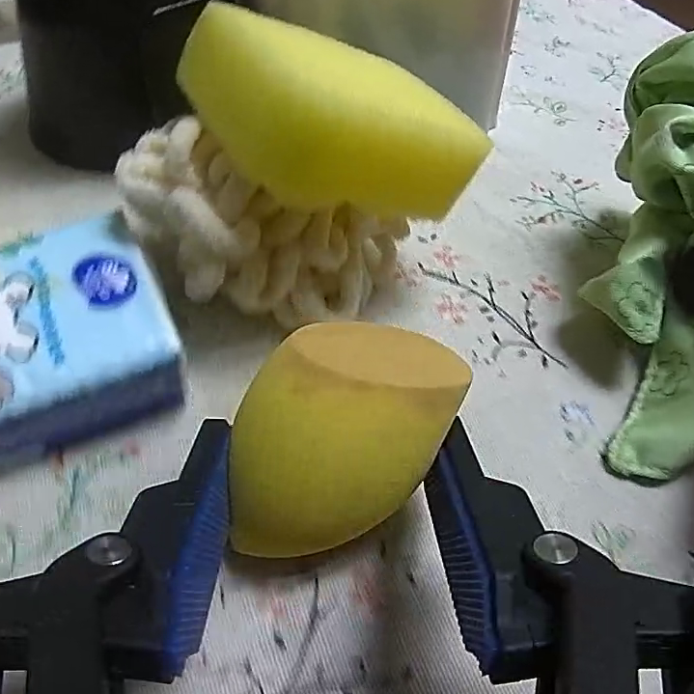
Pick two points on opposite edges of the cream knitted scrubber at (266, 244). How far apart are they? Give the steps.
Actual span ≈ 7.5 cm
Opposite edges: (116, 171), (372, 295)
Span in the image = √((372 − 116)² + (295 − 171)²) = 284 px
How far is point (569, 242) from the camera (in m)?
0.198
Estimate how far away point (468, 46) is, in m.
0.201
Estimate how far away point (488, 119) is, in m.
0.234
